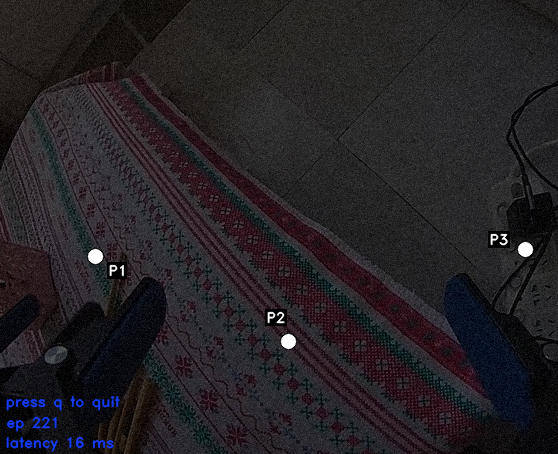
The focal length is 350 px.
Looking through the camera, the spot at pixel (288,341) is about 18.0 cm away.
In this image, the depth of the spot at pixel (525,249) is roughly 31.6 cm.
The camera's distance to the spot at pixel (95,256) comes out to 27.9 cm.
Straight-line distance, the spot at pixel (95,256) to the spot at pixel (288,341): 19.8 cm.
